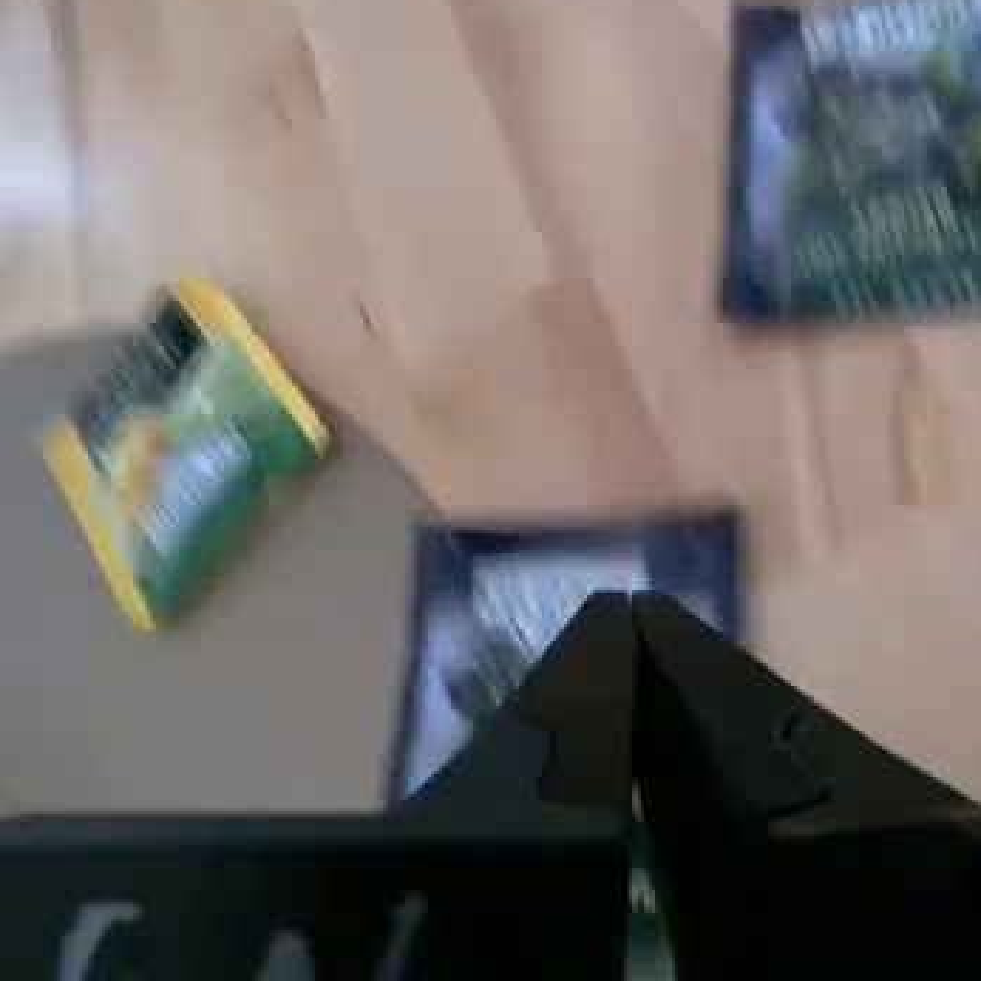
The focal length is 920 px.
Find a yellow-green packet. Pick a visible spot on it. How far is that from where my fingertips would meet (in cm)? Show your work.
Where the fingertips would meet: at (634, 639), depth ≈ 11.0 cm
Yellow-green packet: at (185, 440), depth ≈ 21.8 cm
Ahead = object depth − fingertip depth = 21.8 − 11.0 = 10.8 cm
Right of the fingertips ≈ -9.6 cm
Down from the fingertips ≈ -2.8 cm
Distance = √(ahead² + right² + down²) = √(10.8² + (-9.6)² + (-2.8)²) = 14.7 cm
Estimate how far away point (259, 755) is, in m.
0.185
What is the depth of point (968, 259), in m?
0.155
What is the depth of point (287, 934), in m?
0.036
